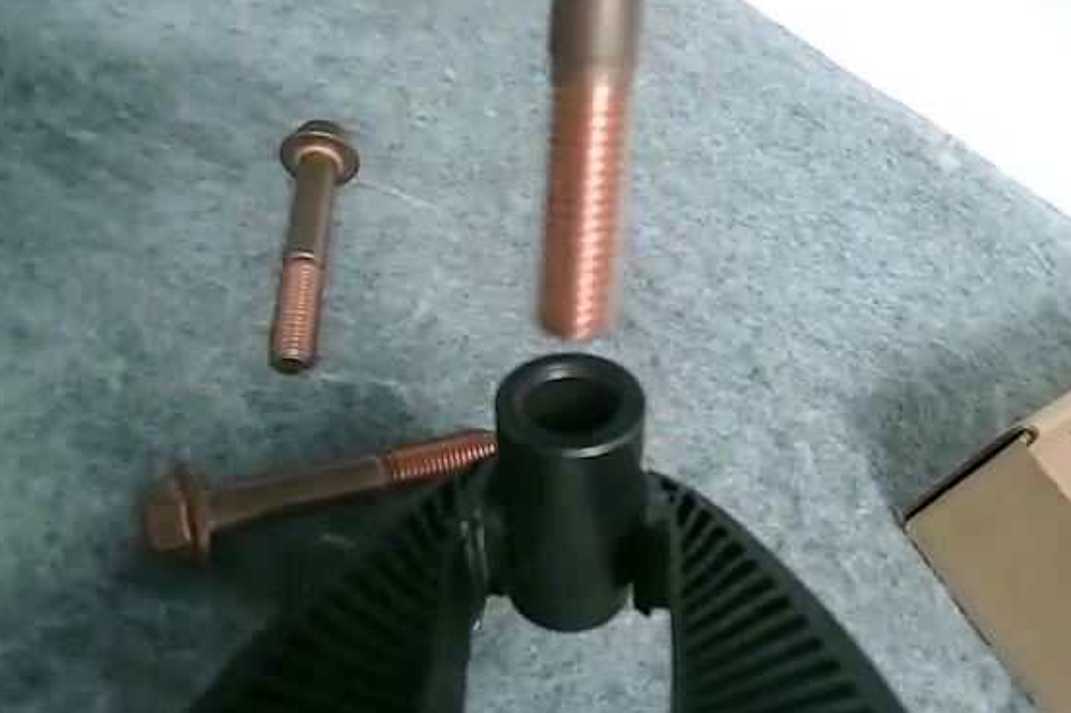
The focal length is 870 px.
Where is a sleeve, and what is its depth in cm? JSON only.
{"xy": [570, 496], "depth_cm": 10.5}
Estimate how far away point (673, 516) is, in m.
0.114
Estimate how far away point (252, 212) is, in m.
0.228
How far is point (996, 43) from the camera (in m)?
0.375
